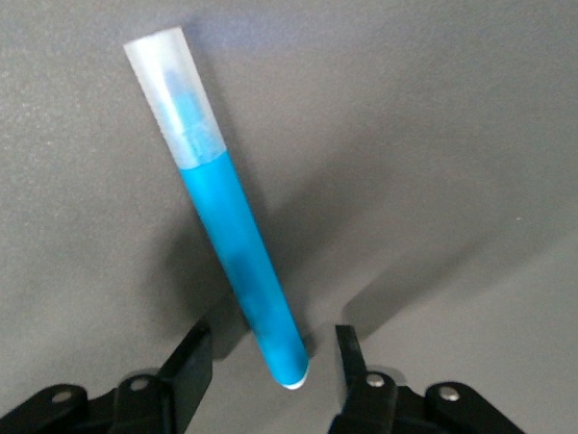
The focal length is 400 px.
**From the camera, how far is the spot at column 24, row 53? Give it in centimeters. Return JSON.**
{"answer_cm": 10.2}

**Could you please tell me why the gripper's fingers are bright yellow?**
The gripper's fingers are actually black, not bright yellow.

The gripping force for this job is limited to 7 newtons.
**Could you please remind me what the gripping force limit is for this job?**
7 newtons

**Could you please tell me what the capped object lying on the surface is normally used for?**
It is normally used for writing, drawing or colouring.

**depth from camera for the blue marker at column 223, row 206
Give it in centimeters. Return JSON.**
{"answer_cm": 12.0}

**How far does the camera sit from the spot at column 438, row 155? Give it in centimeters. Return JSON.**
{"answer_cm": 13.6}

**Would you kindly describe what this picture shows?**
A blue marker with a translucent whitish cap lies on a plain grey surface, with two black gripper fingers at the bottom edge and soft shadows around them.

